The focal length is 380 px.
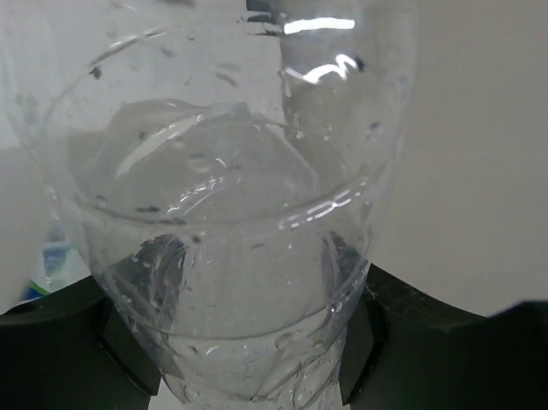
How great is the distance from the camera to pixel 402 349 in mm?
61

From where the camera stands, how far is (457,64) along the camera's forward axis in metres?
0.61

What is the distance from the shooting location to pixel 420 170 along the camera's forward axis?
0.69 metres

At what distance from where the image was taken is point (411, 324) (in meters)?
0.06

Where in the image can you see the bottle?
(235, 205)

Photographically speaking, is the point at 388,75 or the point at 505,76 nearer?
the point at 505,76

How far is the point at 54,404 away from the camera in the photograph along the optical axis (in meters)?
0.07

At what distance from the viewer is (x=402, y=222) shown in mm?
731

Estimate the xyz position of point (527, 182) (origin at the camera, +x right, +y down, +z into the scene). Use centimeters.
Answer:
(40.6, -3.5, 60.7)

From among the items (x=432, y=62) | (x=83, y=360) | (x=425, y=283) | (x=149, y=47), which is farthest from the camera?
(x=425, y=283)

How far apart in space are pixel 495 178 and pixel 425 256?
190 mm

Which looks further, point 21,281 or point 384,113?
point 384,113

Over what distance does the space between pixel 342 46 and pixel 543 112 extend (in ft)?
1.14

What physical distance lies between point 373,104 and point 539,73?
0.830 ft

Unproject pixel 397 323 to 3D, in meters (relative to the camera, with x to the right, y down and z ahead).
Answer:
(0.021, 0.020, 0.065)

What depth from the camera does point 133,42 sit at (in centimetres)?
43.2

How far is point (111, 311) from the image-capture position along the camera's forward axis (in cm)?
8.7

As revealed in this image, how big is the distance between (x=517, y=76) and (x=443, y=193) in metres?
0.21
